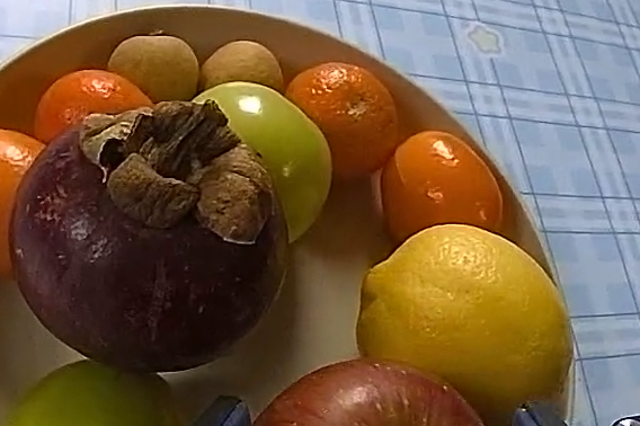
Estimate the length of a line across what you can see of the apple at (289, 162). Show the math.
True span ≈ 3.8 cm
Endpoints: (236, 83), (321, 209)
Span in pixels = √((321 − 236)² + (209 − 83)²) = 152 px
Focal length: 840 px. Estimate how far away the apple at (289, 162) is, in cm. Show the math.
Depth = focal length × true span ÷ span in pixels = 840 × 3.8 ÷ 152 = 21.0 cm
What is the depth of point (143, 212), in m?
0.140
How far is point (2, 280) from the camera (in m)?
0.193
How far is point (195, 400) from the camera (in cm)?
20.5
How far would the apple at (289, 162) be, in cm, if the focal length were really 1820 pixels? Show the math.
Depth = focal length × true span ÷ span in pixels = 1820 × 3.8 ÷ 152 = 45.5 cm
